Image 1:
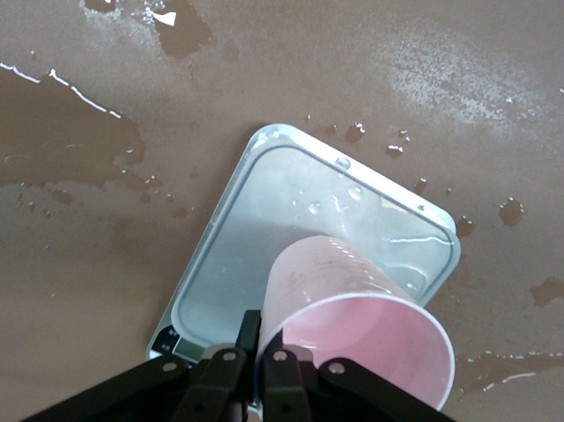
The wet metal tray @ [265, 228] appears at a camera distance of 200 mm.
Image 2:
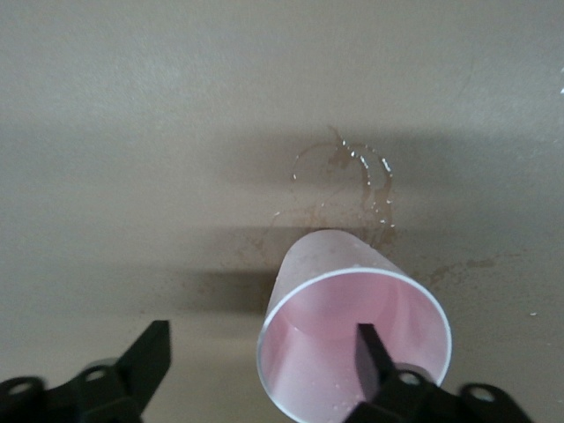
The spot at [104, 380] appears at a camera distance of 107 mm.
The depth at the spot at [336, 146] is 197 mm.
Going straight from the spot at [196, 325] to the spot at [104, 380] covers 119 mm.
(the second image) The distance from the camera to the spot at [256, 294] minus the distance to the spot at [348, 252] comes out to 63 mm.
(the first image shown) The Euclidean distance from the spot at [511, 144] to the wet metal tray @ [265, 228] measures 172 mm.
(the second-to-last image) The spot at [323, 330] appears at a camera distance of 201 mm.
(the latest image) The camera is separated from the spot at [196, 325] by 225 mm.
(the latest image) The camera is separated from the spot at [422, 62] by 186 mm.
